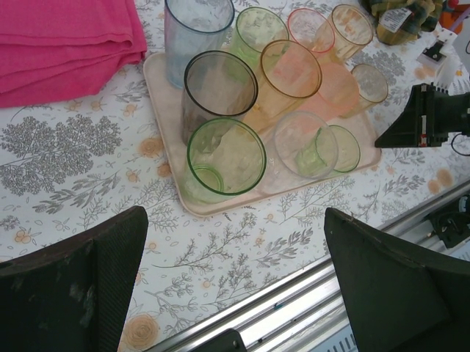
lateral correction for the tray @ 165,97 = 10.8cm to the left
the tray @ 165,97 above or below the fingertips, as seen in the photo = above
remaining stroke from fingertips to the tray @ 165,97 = 29.6cm
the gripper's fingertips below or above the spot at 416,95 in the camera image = below
